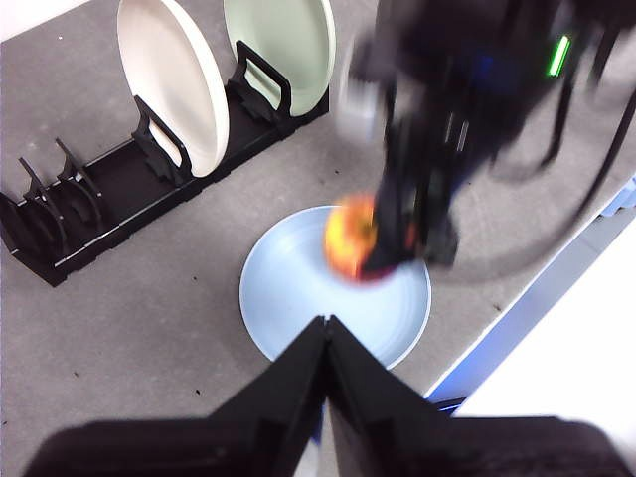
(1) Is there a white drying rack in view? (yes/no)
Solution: no
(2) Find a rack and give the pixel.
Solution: (100, 198)
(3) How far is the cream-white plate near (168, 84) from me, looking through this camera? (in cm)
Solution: 53.6
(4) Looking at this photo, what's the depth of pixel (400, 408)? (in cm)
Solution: 8.0
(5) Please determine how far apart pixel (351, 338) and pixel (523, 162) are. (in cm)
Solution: 54.0
